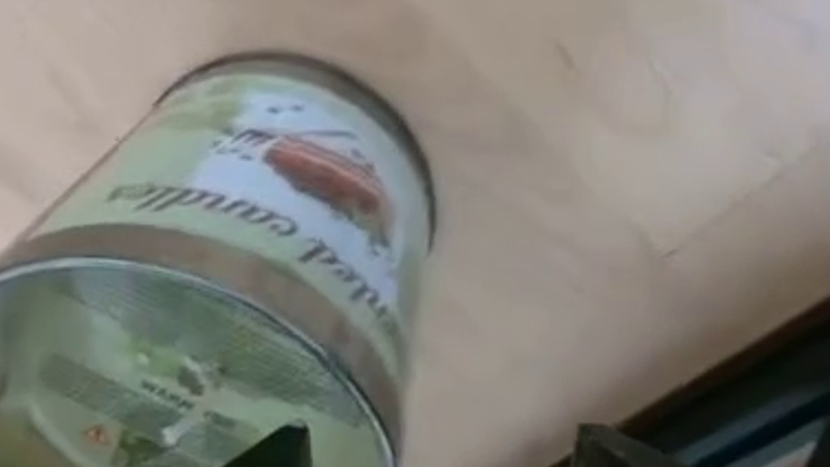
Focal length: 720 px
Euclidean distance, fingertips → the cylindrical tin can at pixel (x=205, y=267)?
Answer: Roughly 0.044 m
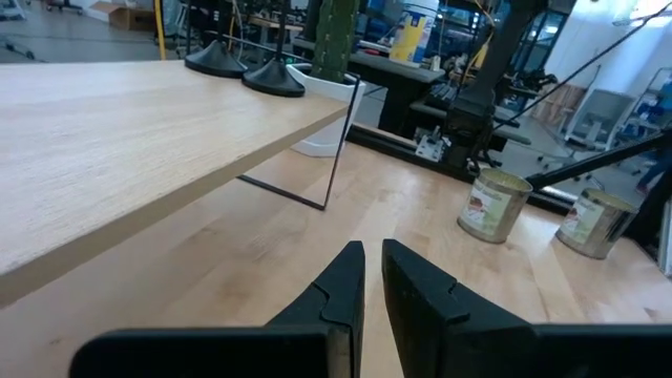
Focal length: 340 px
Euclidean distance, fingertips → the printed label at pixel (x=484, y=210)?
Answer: Roughly 0.420 m
